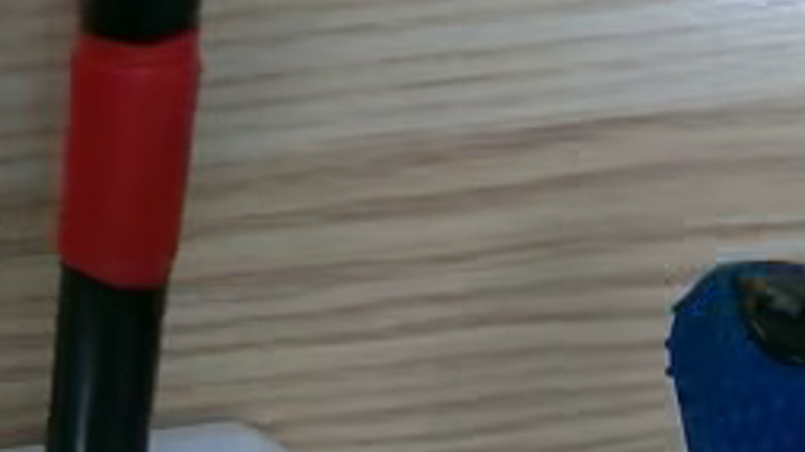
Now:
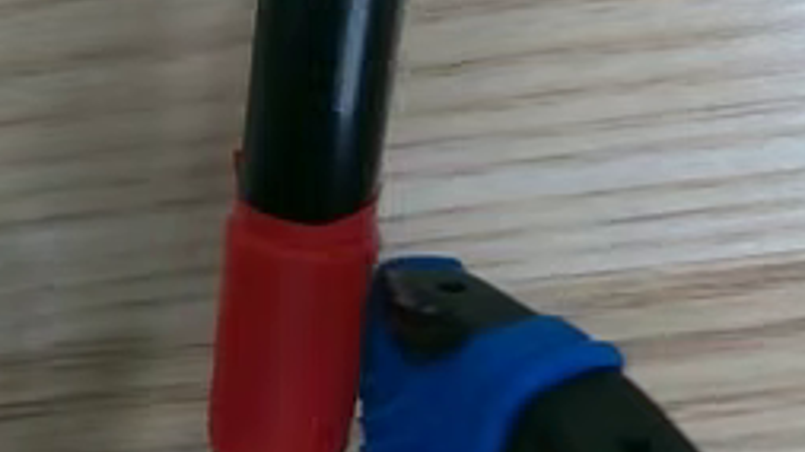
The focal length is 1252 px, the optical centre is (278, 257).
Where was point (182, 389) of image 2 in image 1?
[37, 241]
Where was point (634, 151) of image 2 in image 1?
[419, 24]
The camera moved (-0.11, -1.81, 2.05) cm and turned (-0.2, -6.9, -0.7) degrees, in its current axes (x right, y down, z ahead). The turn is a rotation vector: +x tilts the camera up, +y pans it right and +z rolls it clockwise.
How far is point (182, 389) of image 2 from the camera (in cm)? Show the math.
Same point in image 1: (37, 241)
Lens distortion: small
Without the rotation = (37, 241) rotated by (0.2, 6.9, 0.7) degrees = (191, 235)
Disparity in y = 235 - 389 = -154 px
Pixels from centre = 235 - 257 = -22 px
Depth = (focal length * move down - pixels from centre * move ahead) / disparity = (1252 * (-1.81) - (-22) * 2.05) / (-154) = (-2266.12 - (-45.1)) / (-154) = -2221.02 / (-154) = 14.4 cm
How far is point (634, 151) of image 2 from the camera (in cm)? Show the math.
Same point in image 1: (419, 24)
Lens distortion: small
Without the rotation = (419, 24) rotated by (0.2, 6.9, 0.7) degrees = (578, 17)
Disparity in y = 17 - 151 = -134 px
Pixels from centre = 17 - 257 = -240 px
Depth = (focal length * move down - pixels from centre * move ahead) / disparity = (1252 * (-1.81) - (-240) * 2.05) / (-134) = (-2266.12 - (-492)) / (-134) = -1774.12 / (-134) = 13.2 cm
